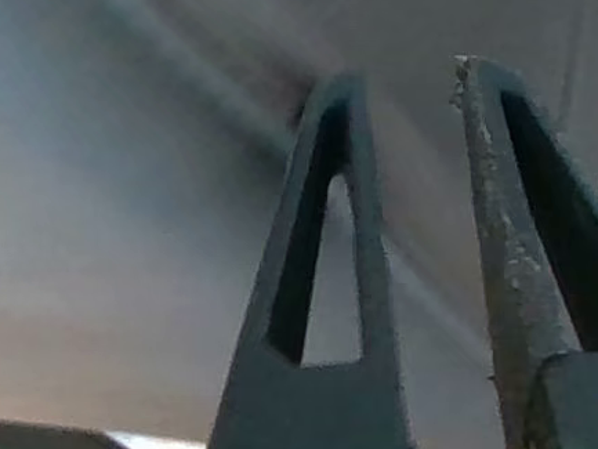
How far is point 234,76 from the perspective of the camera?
0.13 m

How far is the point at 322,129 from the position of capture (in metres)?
0.12

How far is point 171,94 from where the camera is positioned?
12.8cm

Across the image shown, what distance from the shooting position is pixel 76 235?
0.15 metres
